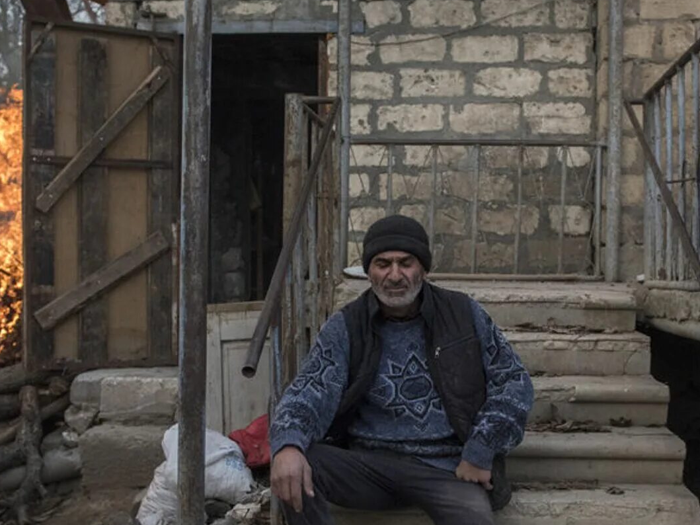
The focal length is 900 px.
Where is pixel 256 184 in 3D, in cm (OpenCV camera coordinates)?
(-107, -88, 1044)

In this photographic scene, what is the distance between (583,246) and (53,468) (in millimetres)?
4436

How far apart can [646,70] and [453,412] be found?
407 cm

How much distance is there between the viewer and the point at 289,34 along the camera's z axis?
25.1ft

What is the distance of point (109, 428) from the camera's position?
6.84 metres

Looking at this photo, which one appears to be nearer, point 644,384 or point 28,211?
point 644,384

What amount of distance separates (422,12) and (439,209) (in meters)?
1.59

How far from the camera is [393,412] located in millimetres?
3704

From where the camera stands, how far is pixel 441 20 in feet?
23.9

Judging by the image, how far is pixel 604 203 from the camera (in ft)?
22.4

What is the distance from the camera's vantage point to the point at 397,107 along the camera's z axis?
7.28 meters

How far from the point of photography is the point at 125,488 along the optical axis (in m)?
6.78

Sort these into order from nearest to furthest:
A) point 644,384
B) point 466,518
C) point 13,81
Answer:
point 466,518
point 644,384
point 13,81

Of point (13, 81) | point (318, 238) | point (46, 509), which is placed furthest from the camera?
point (13, 81)

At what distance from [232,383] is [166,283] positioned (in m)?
1.36

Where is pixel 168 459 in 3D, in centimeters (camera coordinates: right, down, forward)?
(-106, 116, 530)

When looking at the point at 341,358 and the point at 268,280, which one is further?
the point at 268,280

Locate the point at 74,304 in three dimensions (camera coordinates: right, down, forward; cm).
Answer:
(-215, 33, 717)

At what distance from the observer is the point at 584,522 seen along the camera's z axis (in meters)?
3.81

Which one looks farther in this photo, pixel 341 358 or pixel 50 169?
pixel 50 169

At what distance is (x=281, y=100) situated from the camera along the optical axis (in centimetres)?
1024

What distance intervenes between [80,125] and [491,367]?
4734 mm

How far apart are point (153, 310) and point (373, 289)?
395 cm
